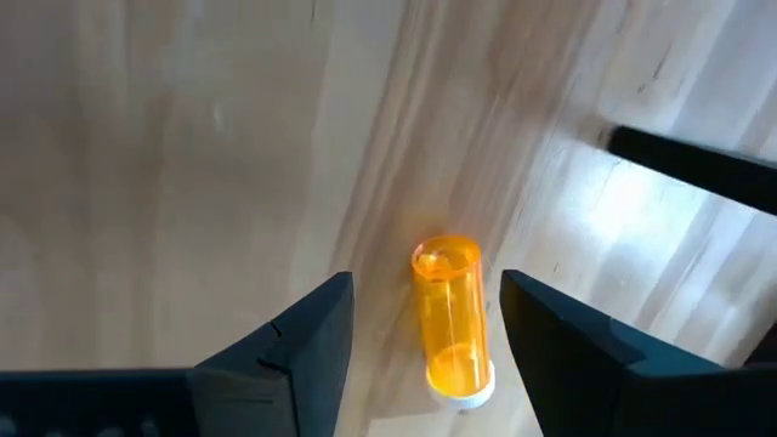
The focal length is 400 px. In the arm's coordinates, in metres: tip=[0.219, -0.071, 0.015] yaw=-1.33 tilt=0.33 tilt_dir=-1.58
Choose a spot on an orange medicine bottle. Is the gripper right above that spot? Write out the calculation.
Orange medicine bottle: at (446, 256)
Where the gripper would land: (400, 236)
Gap right in the image ~ 0.015 m
Gap up in the image ~ -0.007 m
Image right, in the arm's axes = (cos(yaw), sin(yaw)) = (cos(-1.33), sin(-1.33)) = (0.238, -0.971)
Image up, in the arm's axes = (-sin(yaw), cos(yaw)) = (0.971, 0.238)
Move = gap right * image right + gap up * image up = 0.015 * (0.238, -0.971) + (-0.007) * (0.971, 0.238) = (-0.003, -0.016) m
Target = tip + move = (0.219, -0.071) + (-0.003, -0.016) = (0.216, -0.087) m
Distance to move = sqrt((-0.003)**2 + (-0.016)**2) = 0.016 m
Lined up (within 0.02 m)? 0.016 < 0.02, so yes
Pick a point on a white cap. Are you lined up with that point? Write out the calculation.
White cap: at (463, 402)
Where the gripper would land: (400, 236)
Gap right in the image ~ 0.018 m
Gap up in the image ~ -0.063 m
Image right, in the arm's axes = (cos(yaw), sin(yaw)) = (cos(-1.33), sin(-1.33)) = (0.238, -0.971)
Image up, in the arm's axes = (-sin(yaw), cos(yaw)) = (0.971, 0.238)
Move = gap right * image right + gap up * image up = 0.018 * (0.238, -0.971) + (-0.063) * (0.971, 0.238) = (-0.057, -0.032) m
Target = tip + move = (0.219, -0.071) + (-0.057, -0.032) = (0.162, -0.103) m
Distance to move = sqrt((-0.057)**2 + (-0.032)**2) = 0.065 m
Lined up (within 0.02 m)? 0.065 >= 0.02, so no
